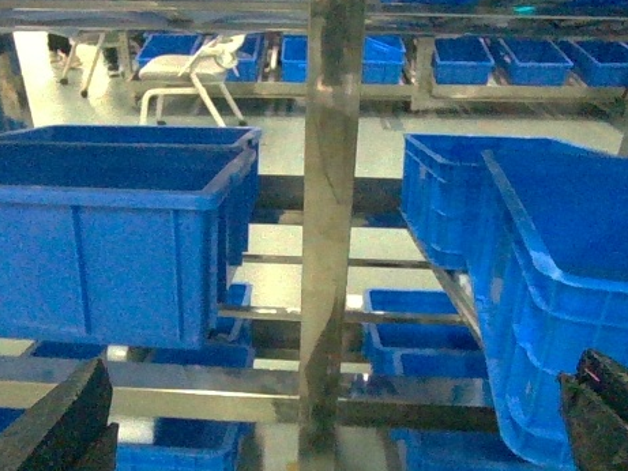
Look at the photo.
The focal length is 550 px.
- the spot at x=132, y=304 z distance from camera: 0.552 meters
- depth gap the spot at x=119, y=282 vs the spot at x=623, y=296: 0.170 meters
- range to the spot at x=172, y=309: 0.552 meters
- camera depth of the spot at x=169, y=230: 0.524 meters
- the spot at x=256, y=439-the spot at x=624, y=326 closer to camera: the spot at x=624, y=326
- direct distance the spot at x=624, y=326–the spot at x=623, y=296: 0.024 meters
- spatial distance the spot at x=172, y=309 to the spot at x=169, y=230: 0.085 meters
